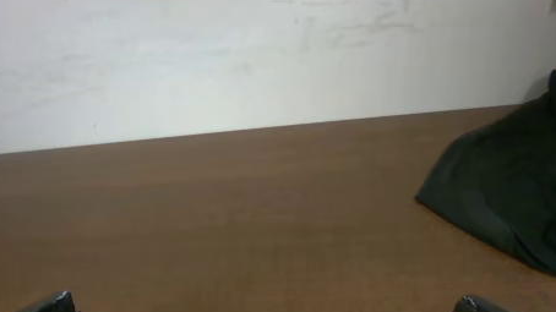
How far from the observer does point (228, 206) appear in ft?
1.467

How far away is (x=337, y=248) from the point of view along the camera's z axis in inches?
14.32

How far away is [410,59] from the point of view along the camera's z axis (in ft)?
1.893

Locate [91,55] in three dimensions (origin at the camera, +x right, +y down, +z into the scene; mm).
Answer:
(-281, -151, 589)

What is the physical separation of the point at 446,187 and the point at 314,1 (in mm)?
300

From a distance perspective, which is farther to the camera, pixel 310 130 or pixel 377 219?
pixel 310 130

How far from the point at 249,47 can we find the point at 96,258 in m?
0.350

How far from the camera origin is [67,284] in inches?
14.24

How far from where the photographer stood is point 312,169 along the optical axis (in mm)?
499

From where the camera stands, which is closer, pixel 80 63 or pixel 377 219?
pixel 377 219

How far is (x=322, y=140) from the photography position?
57.2 centimetres

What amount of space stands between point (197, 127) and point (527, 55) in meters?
0.493

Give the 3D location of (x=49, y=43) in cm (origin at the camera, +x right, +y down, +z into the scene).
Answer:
(-34.2, -16.9, 58.3)

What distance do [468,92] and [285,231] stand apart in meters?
0.380

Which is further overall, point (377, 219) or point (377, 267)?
point (377, 219)

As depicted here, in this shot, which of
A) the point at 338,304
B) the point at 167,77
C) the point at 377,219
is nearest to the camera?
the point at 338,304

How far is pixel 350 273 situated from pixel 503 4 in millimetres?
433

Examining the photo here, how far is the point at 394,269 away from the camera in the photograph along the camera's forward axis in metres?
0.333

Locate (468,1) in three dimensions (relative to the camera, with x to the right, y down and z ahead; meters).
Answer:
(0.252, -0.204, 0.539)

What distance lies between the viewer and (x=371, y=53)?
1.886 ft

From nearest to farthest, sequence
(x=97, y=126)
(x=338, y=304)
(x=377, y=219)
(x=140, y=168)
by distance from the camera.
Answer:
(x=338, y=304) → (x=377, y=219) → (x=140, y=168) → (x=97, y=126)

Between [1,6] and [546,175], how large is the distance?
73.0 cm

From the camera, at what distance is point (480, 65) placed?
0.578 m
